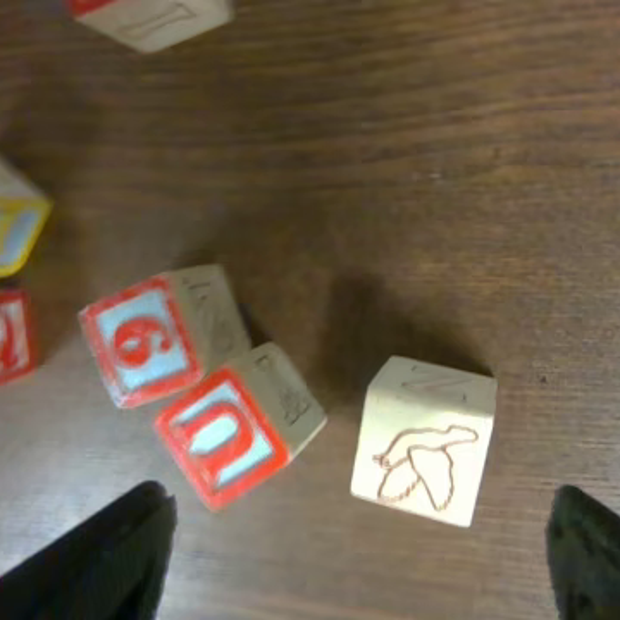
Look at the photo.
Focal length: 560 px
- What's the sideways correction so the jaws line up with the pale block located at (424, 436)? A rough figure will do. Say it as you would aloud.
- Sixteen millimetres to the right
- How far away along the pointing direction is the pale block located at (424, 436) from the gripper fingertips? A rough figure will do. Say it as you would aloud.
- Thirty-six millimetres
